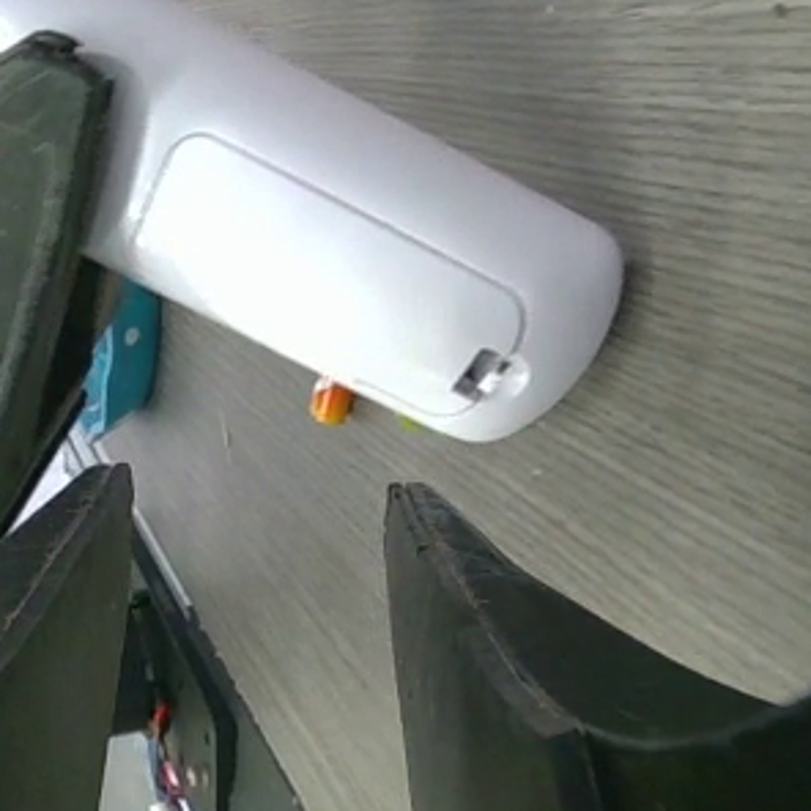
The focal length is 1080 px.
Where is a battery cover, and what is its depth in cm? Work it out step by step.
Position in the image: (313, 258)
Endpoints: (151, 194), (478, 361)
Apparent size = √((478 − 151)² + (361 − 194)²) = 367 px
Physical size ≈ 5.6 cm
Depth = focal length × physical size ÷ apparent size = 1080 × 5.6 ÷ 367 = 16.5 cm
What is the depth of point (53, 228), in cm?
15.9
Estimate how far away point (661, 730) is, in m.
0.06
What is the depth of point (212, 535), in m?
0.43
